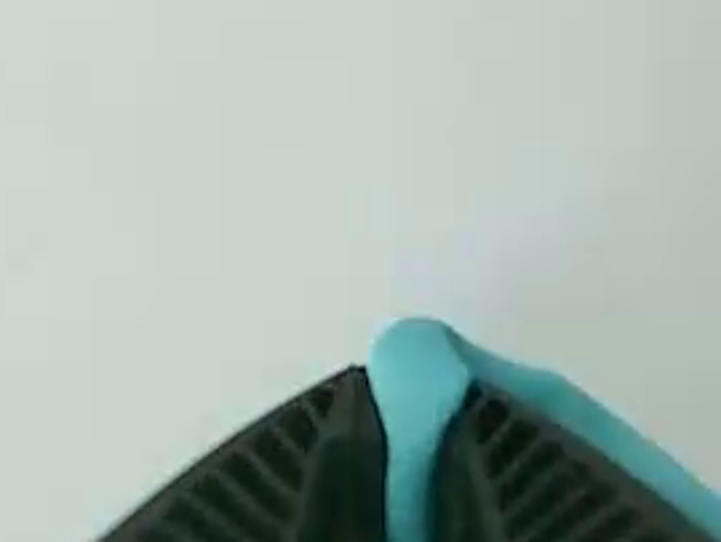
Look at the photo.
Q: Taking depth into account, what's the distance between the spot at [140, 369] and the spot at [564, 489]? A rough figure will do. Reply in plain English.
A: approx 38 cm
Q: Estimate how far from the lens the spot at [684, 327] is. A rough figure will do. Reply in plain English.
A: About 54 cm.
Q: What's the distance from my viewpoint to the spot at [257, 92]? A rough figure will do. Reply in plain English.
A: The spot at [257, 92] sits about 45 cm away.
Q: Q: distance between the spot at [599, 188] and the spot at [684, 327]? A rough figure will do. Reply in plain English.
A: That's roughly 8 cm.
Q: Of the spot at [564, 489] and the spot at [140, 369], which lies nearer to the camera? Reply in plain English.
A: Going with the spot at [564, 489].
Q: So how far away from us is the spot at [599, 188] in this picture? A rough figure will do. Reply in plain English.
A: It's 50 cm away.
Q: What's the camera depth reading for the spot at [524, 332]? A rough figure will do. Reply in plain English.
A: 51 cm or so.
Q: Checking: how far is the spot at [94, 158] from my camera right now? A rough figure will do. Reply in plain English.
A: Depth: 45 cm.
